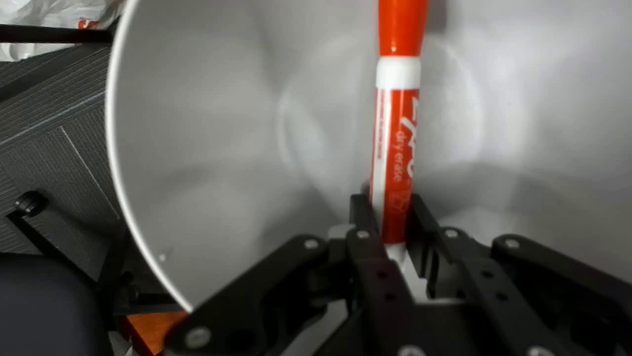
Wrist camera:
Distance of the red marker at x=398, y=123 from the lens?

0.140 meters

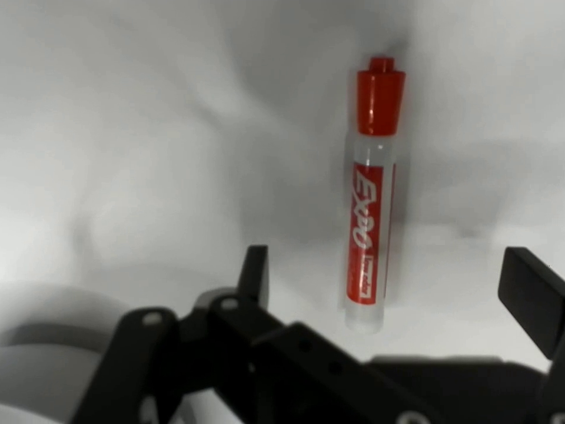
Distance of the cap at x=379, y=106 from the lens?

0.167 meters

